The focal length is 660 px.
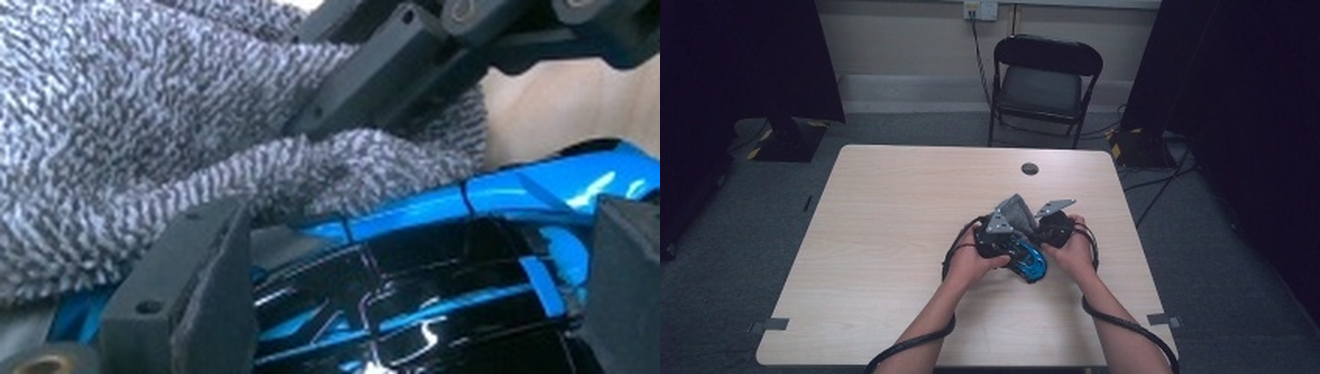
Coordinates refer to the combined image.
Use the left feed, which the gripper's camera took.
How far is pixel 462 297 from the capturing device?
3.69 inches

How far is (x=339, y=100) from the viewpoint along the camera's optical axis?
130 millimetres

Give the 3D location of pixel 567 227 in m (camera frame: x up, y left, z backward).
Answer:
(-0.007, -0.040, -0.108)

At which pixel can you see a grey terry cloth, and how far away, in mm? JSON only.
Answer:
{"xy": [22, 160], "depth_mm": 109}

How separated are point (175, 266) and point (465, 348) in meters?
0.041

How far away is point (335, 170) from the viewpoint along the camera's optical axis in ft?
0.420

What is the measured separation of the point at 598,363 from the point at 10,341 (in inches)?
3.34

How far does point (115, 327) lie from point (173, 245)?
0.016 m

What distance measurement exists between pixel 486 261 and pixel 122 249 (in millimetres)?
56

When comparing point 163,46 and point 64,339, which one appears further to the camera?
point 163,46

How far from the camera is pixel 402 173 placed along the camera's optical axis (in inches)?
5.09

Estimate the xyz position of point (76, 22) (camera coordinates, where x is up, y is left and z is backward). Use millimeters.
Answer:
(29, 45, -120)

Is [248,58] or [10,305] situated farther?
[248,58]

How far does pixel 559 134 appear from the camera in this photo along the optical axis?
0.173m

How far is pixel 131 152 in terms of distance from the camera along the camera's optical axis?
0.387 ft

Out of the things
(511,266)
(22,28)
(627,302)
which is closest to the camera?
(627,302)

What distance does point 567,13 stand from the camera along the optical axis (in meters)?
0.101

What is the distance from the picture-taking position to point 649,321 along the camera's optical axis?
0.073 metres
